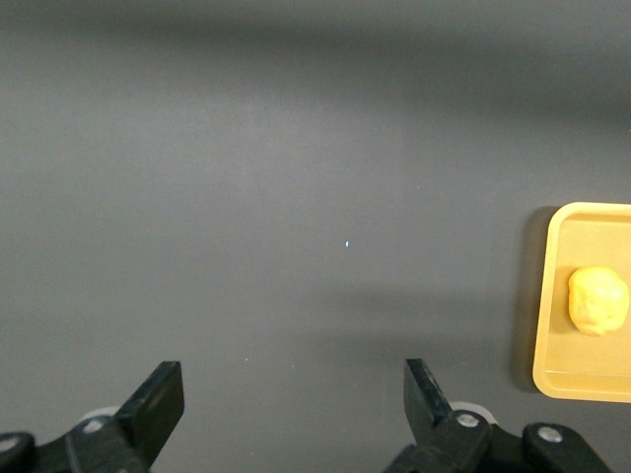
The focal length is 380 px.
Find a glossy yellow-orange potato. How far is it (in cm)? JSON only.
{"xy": [598, 293], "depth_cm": 47.4}
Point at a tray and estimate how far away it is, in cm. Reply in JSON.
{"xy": [579, 365], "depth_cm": 53.3}
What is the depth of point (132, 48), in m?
0.512
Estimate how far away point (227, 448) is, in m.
0.563
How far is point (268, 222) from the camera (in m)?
0.529
